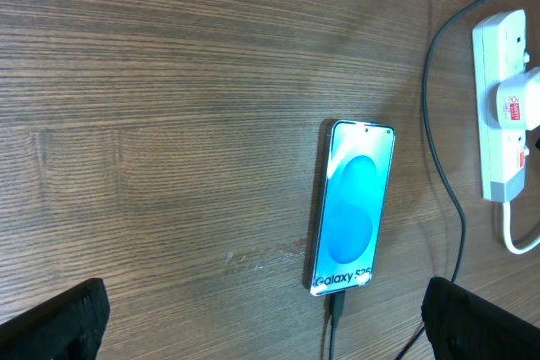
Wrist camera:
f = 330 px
**Is the phone @ [357, 164] less than 100 mm from where the fingers end?**
No.

